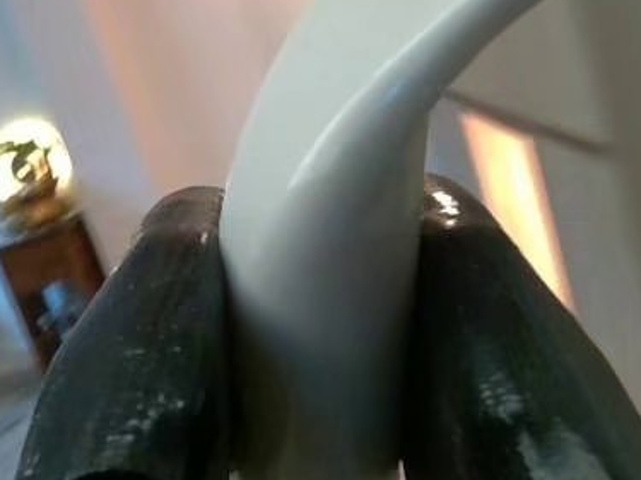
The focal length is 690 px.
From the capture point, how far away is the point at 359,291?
66 mm

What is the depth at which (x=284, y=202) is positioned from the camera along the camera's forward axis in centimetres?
6.4

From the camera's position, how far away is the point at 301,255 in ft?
0.211

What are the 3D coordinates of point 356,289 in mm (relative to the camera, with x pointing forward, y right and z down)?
(66, 3, 5)

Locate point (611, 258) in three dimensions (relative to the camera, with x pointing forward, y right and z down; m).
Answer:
(0.966, 0.378, 0.023)

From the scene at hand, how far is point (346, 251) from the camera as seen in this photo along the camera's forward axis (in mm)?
64

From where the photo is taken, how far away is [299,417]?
7.3 centimetres

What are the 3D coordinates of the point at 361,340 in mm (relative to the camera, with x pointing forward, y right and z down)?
(69, 4, 10)

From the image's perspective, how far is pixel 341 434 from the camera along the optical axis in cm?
7.4

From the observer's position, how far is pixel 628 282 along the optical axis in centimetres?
92.8

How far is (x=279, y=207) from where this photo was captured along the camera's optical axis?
0.064m

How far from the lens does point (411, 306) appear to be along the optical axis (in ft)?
0.234
